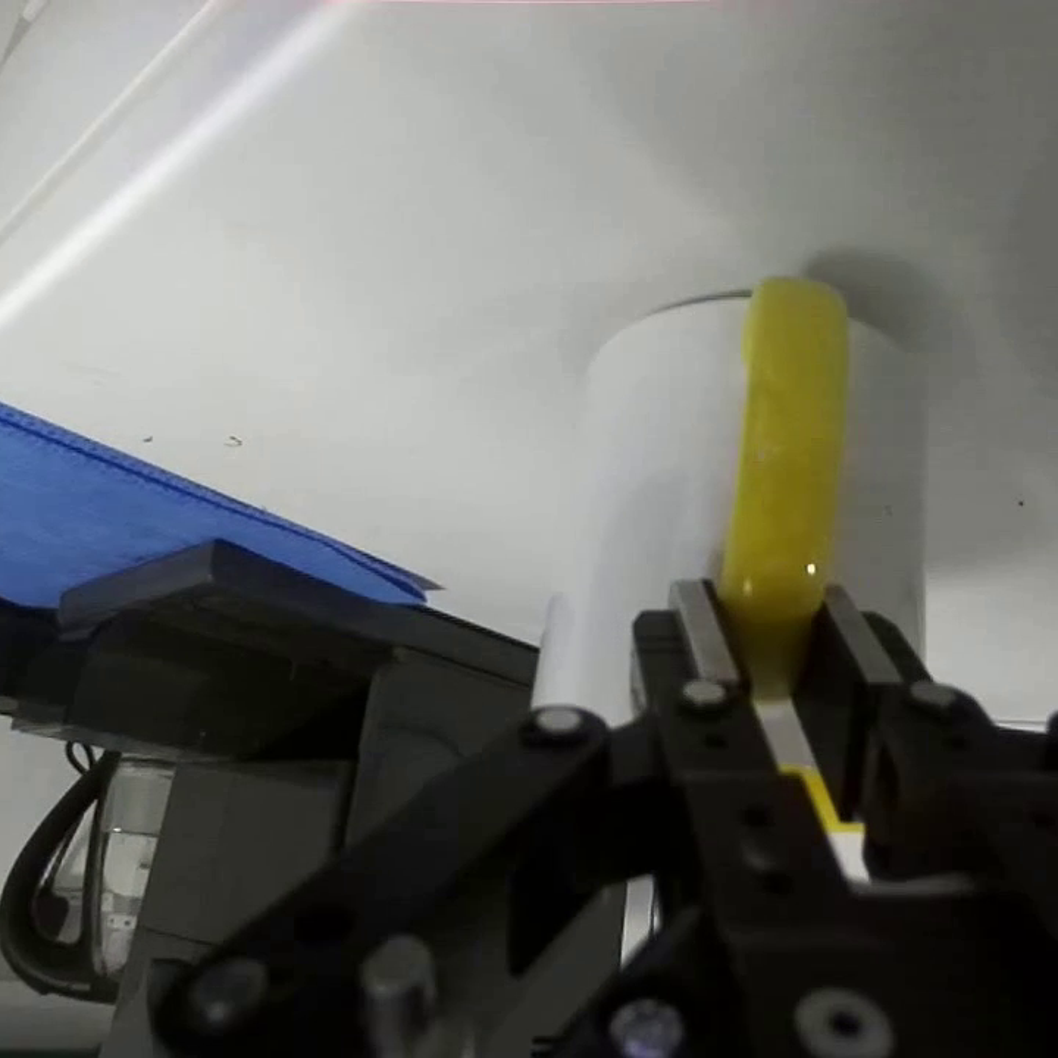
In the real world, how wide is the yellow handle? ~1.6 cm
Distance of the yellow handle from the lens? ~16.0 cm
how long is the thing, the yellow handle ~7.2 cm
